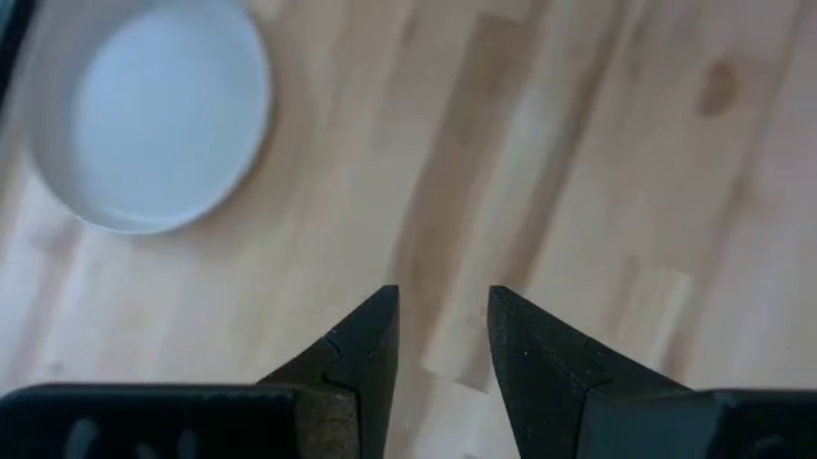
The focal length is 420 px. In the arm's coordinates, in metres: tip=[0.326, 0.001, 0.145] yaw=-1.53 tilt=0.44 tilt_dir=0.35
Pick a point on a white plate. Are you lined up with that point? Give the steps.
White plate: pixel (151, 97)
Where the gripper would land: (463, 280)
Error right in the picture ~ -0.222 m
Error up in the picture ~ 0.132 m
Picture right, in the arm's axes = (cos(yaw), sin(yaw)) = (cos(-1.53), sin(-1.53)) = (0.041, -0.999)
Picture up, in the arm's axes = (-sin(yaw), cos(yaw)) = (0.999, 0.041)
Move = error right * picture right + error up * picture up = -0.222 * (0.041, -0.999) + 0.132 * (0.999, 0.041) = (0.123, 0.227) m
New position = tip + move = (0.326, 0.001) + (0.123, 0.227) = (0.449, 0.228) m
Distance to move = sqrt(0.123**2 + 0.227**2) = 0.258 m
Lined up (within 0.02 m)? 0.258 >= 0.02, so no
